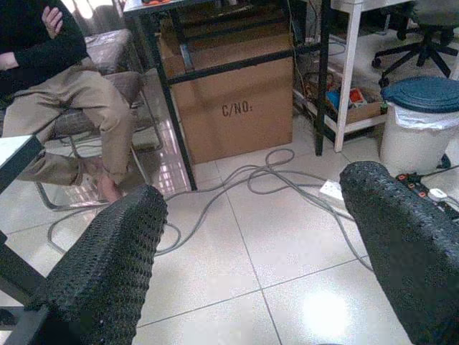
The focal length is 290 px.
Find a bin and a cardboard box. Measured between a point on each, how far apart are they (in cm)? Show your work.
Bin: at (423, 115), depth ≈ 96.1 cm
Cardboard box: at (234, 113), depth ≈ 124.5 cm
Gap in the image plane ≈ 62.6 cm
Depth gap = 124.5 - 96.1 = 28.4 cm
Total distance = √(gap in the image plane² + depth gap²) = √(62.6² + 28.4²) = 68.7 cm
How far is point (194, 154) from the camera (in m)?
1.337
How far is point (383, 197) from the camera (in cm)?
7.4
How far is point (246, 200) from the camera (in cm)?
115.9
